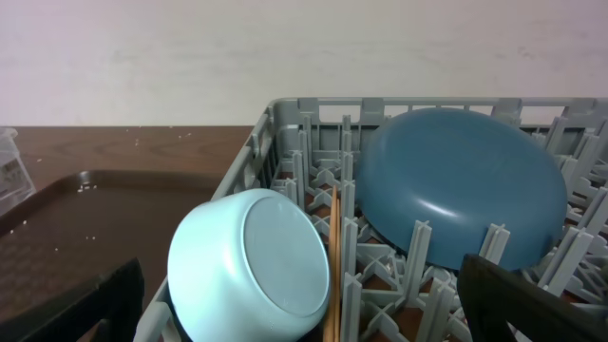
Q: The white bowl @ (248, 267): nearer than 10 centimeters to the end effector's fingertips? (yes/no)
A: yes
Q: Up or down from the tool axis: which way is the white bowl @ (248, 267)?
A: down
